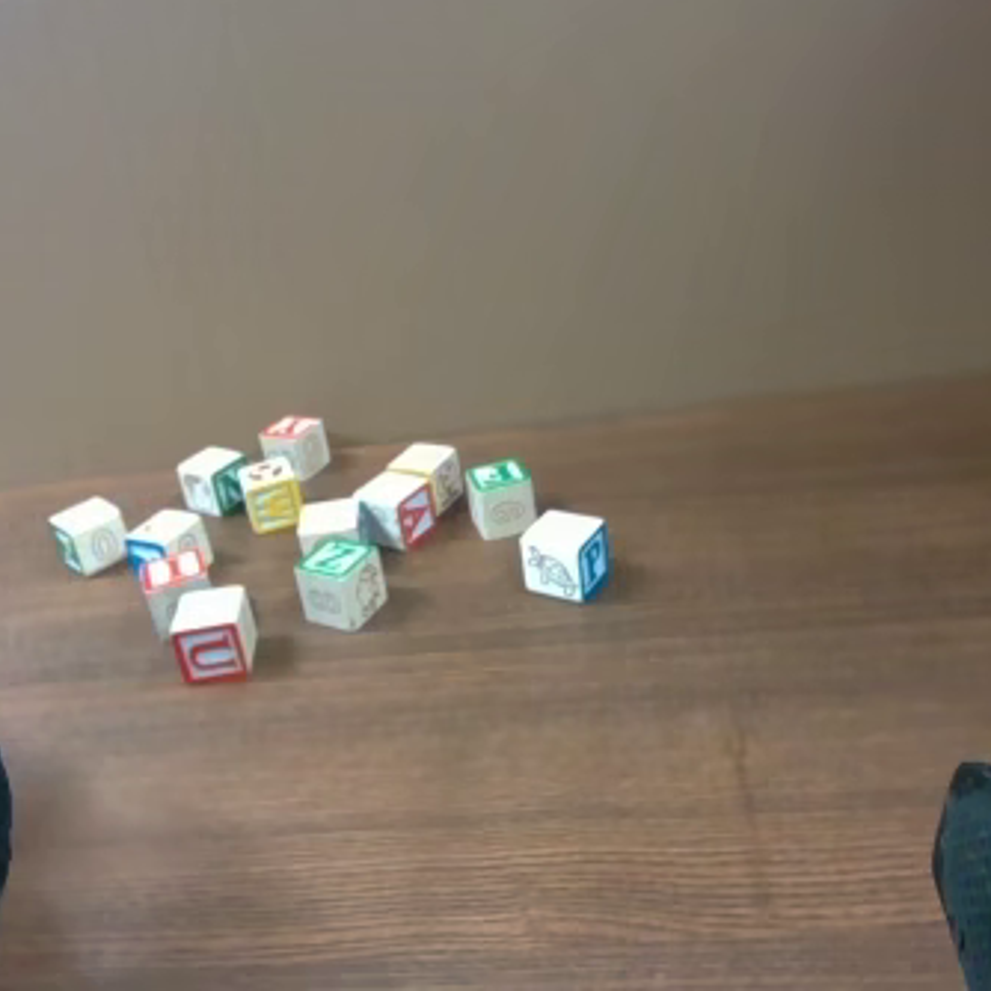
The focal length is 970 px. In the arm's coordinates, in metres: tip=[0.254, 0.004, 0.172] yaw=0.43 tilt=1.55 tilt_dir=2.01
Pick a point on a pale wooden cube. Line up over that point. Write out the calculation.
Pale wooden cube: pixel (342, 571)
Spot straight below the gripper: below the image
Gap right in the image ≈ -0.086 m
Gap up in the image ≈ 0.309 m
Image right, in the arm's axes = (cos(yaw), sin(yaw)) = (cos(0.43), sin(0.43)) = (0.909, 0.417)
Image up, in the arm's axes = (-sin(yaw), cos(yaw)) = (-0.417, 0.909)
Move = gap right × image right + gap up × image up = -0.086 × (0.909, 0.417) + 0.309 × (-0.417, 0.909) = (-0.207, 0.245) m
Goal = tip + move = (0.254, 0.004) + (-0.207, 0.245) = (0.047, 0.249) m
Length of the move = √((-0.207)² + 0.245²) = 0.321 m
Already lined up (within 0.02 m)? 0.321 ≥ 0.02, so no
